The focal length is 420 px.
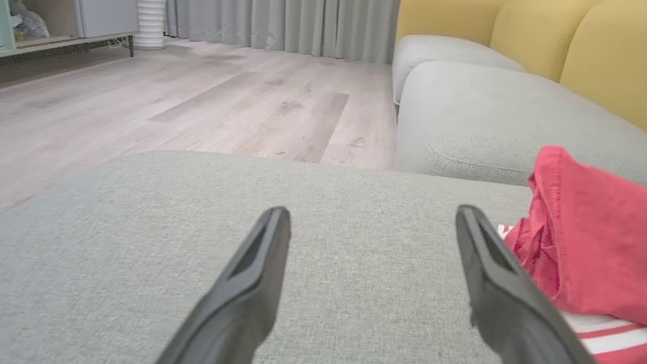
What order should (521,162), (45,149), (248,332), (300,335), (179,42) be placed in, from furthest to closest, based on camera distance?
(179,42) > (45,149) > (521,162) > (300,335) > (248,332)

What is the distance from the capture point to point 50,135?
1.522m

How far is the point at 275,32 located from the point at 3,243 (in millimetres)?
3700

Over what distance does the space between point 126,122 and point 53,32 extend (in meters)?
1.167

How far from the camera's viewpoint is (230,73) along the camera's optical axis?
105.41 inches

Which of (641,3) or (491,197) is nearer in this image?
(491,197)

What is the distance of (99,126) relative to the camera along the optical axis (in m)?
1.640

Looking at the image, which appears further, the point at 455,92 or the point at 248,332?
the point at 455,92

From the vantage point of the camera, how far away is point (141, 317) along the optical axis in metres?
0.249

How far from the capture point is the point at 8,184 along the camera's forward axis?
117.9 cm

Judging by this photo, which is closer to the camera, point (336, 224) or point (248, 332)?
point (248, 332)

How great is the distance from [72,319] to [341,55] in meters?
3.717

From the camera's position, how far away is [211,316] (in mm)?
75

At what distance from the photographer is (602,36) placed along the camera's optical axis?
1.265 m

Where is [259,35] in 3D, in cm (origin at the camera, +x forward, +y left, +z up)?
(378.3, 55.9, 130.1)

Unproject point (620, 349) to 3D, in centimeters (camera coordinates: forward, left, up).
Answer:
(20.5, -16.0, -9.1)

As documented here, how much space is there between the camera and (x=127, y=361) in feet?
0.726

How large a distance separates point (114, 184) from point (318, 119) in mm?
1561

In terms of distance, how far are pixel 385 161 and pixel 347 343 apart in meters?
1.333

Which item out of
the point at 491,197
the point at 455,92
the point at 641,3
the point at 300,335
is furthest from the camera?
the point at 641,3

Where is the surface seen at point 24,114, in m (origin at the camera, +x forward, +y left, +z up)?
(1.692, 1.138, 0.256)

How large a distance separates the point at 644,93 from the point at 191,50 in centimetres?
303.3

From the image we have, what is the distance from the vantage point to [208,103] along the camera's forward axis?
79.54 inches
